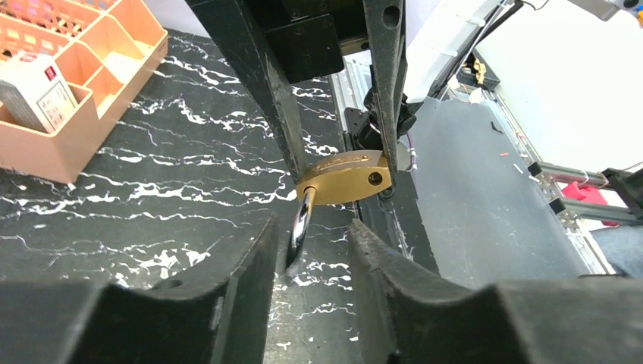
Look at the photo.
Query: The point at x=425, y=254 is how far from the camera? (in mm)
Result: Looks like 534 mm.
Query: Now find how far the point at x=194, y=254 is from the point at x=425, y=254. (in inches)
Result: That's roughly 13.9 in.
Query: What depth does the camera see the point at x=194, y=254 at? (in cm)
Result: Estimated at 41.0 cm.
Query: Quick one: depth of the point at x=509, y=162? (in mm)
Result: It's 801 mm away.
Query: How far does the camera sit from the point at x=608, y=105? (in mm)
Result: Around 1966 mm.
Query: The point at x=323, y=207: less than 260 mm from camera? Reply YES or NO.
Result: NO.
